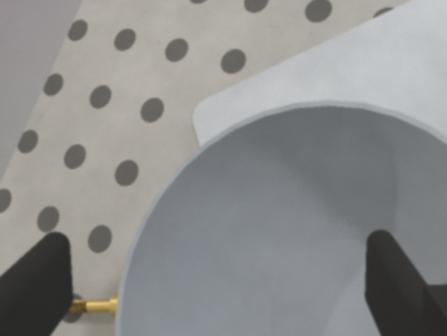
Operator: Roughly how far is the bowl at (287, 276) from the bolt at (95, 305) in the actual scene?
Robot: About 122 mm.
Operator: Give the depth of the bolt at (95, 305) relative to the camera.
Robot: About 360 mm.
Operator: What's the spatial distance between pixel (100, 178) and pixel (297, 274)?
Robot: About 157 mm.
